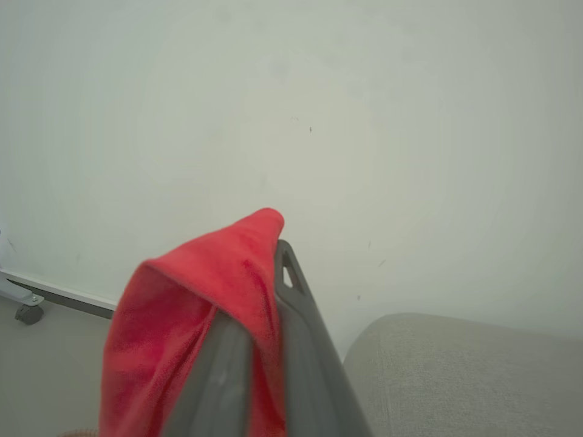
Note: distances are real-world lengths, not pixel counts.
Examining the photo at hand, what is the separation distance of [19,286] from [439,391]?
115.2cm

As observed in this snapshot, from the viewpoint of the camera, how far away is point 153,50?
58.9 centimetres

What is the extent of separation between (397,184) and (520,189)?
20.3 centimetres

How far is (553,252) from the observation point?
1.719 ft

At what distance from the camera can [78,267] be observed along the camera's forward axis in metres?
0.797

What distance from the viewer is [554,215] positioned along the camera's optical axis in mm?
508

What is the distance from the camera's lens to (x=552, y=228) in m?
0.515

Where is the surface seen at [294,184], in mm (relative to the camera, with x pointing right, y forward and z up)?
(5, 597, 69)

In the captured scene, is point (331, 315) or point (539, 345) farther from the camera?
point (331, 315)

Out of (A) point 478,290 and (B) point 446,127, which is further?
(A) point 478,290

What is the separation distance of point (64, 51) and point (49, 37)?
0.158ft

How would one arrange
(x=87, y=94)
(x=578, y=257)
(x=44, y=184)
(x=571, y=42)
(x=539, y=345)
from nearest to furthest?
(x=539, y=345)
(x=571, y=42)
(x=578, y=257)
(x=87, y=94)
(x=44, y=184)

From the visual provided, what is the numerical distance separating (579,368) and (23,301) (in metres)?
1.201

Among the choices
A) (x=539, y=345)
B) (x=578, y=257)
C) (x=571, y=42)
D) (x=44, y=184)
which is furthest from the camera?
(x=44, y=184)

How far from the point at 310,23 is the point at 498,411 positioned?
60.6 centimetres

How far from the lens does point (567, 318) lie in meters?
0.547

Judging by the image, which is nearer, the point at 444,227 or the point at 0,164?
the point at 444,227

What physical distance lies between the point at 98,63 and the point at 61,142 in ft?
0.730

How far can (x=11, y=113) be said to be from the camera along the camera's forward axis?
2.312ft

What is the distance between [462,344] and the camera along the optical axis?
0.390 m

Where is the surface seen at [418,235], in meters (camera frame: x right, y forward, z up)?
(0.244, 0.570, -0.033)

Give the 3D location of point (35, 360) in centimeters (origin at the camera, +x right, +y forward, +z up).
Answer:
(-64.7, 66.6, -35.6)

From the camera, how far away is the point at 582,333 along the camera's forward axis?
546 millimetres
